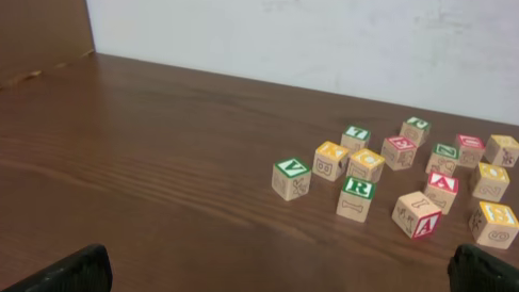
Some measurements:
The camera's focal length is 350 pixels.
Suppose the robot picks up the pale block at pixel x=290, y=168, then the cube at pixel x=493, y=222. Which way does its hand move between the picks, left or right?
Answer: Right
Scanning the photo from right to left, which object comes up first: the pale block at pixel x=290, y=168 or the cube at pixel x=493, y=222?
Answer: The cube
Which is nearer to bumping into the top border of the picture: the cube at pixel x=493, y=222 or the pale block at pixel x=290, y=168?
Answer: The pale block
